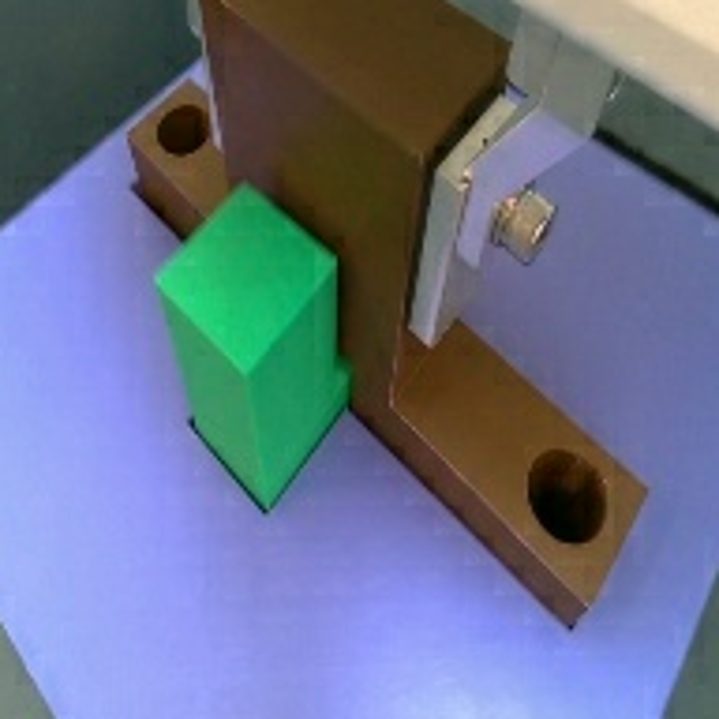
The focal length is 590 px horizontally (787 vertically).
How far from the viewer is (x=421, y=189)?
0.349 feet

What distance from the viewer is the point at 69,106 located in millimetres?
277

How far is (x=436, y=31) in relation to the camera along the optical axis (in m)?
0.114

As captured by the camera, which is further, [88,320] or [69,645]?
[88,320]

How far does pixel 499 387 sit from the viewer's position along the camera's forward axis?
16.6cm

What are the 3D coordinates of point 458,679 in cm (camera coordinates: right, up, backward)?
(2.4, -5.9, -14.9)

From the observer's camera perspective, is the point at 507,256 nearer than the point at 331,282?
No

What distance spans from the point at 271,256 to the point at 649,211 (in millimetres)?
152

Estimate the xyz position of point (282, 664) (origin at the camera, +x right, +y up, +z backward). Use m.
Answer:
(-0.020, -0.058, -0.148)

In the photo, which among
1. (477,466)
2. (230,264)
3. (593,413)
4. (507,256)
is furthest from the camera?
(507,256)

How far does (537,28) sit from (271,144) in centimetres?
6.3

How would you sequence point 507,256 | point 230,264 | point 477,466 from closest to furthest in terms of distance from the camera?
point 230,264 < point 477,466 < point 507,256

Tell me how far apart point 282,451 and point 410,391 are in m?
0.037

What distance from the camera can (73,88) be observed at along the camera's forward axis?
0.906 ft

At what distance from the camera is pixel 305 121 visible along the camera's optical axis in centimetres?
11.9

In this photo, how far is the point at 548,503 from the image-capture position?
0.591 feet

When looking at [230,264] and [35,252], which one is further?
[35,252]

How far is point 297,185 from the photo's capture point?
134 mm

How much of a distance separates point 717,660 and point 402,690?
0.125 metres

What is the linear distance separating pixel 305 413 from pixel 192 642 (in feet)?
0.173

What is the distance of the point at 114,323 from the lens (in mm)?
187

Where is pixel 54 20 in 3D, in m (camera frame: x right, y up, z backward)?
(-0.145, 0.121, -0.259)

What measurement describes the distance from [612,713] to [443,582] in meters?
0.044
